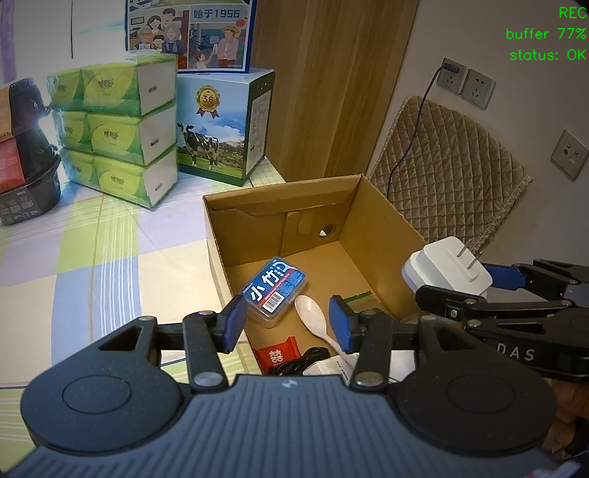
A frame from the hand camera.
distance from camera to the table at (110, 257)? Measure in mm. 352 millimetres
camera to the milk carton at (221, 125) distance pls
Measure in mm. 432 millimetres
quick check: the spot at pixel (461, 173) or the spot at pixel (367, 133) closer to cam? the spot at pixel (461, 173)
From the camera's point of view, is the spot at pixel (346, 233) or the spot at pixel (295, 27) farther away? the spot at pixel (295, 27)
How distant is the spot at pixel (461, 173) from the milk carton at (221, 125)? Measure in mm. 572 millimetres
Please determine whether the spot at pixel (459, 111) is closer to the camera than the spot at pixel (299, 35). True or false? false
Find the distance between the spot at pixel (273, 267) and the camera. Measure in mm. 349 millimetres
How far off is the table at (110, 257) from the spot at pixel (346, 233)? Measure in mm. 366 millimetres
